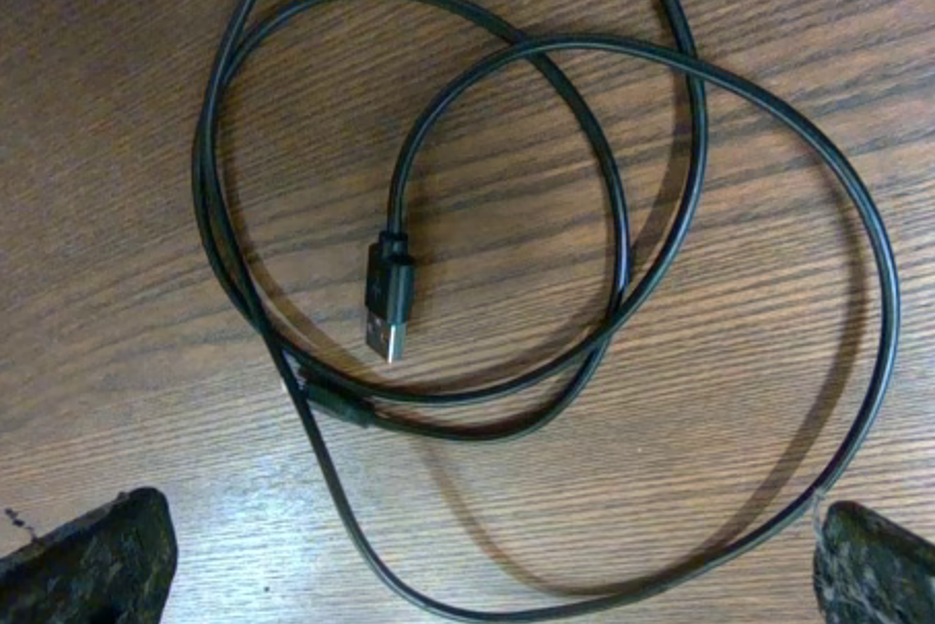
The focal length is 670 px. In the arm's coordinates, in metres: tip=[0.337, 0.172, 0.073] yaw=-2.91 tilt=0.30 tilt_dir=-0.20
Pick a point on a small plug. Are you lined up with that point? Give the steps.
Small plug: at (390, 274)
Spot straight below the gripper: (586, 339)
Offset right in the image ~ -0.049 m
Offset up in the image ~ 0.013 m
Image right, in the arm's axes = (cos(yaw), sin(yaw)) = (cos(-2.91), sin(-2.91)) = (-0.973, -0.230)
Image up, in the arm's axes = (-sin(yaw), cos(yaw)) = (0.230, -0.973)
Move = offset right * image right + offset up * image up = -0.049 * (-0.973, -0.230) + 0.013 * (0.230, -0.973) = (0.051, -0.001) m
New position = tip + move = (0.337, 0.172) + (0.051, -0.001) = (0.388, 0.171) m
Length of the move = sqrt(0.051**2 + (-0.001)**2) = 0.051 m
Lined up (within 0.02 m)? 0.051 >= 0.02, so no
